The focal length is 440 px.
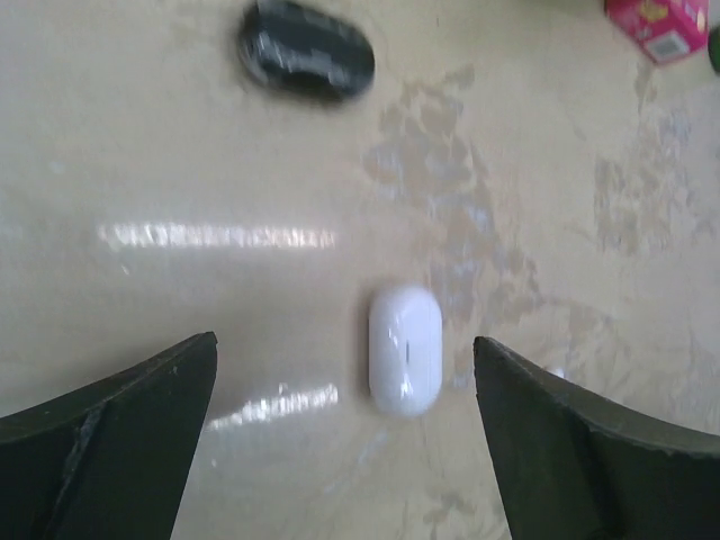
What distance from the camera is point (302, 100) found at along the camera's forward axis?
0.214m

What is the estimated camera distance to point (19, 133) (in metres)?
0.153

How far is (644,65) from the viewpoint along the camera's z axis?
0.417 meters

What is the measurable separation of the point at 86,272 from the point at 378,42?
0.187 m

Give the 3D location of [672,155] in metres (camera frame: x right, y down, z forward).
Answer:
(0.311, -0.120, 0.442)

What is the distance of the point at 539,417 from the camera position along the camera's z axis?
9.2 cm

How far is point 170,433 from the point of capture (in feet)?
0.366

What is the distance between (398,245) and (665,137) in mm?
363

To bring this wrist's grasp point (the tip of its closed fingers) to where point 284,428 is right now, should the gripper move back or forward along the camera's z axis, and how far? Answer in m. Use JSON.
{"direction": "forward", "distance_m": 0.053}

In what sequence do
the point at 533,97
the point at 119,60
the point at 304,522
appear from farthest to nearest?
the point at 533,97, the point at 304,522, the point at 119,60

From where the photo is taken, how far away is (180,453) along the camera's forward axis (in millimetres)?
118

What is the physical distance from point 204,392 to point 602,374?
32.6 cm

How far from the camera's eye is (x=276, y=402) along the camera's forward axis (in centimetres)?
20.0

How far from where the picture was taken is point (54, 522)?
70mm

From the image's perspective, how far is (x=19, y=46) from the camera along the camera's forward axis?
0.506 feet

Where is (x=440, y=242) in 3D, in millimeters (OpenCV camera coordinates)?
(43, -18, 260)

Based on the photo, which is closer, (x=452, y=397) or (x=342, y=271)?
(x=342, y=271)

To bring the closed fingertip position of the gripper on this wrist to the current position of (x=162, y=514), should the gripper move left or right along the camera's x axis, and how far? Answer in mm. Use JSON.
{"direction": "left", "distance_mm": 43}

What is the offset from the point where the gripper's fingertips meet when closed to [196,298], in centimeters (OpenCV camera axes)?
(-6.3, -1.4, 3.5)

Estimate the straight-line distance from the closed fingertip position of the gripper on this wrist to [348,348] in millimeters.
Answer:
75

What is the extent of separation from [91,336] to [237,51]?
0.137 m

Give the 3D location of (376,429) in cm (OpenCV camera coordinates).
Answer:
(0.5, 8.1, 22.9)

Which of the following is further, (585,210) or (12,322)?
(585,210)

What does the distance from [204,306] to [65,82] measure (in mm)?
98

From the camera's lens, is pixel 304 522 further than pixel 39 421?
Yes

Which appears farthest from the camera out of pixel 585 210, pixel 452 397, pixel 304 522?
pixel 585 210
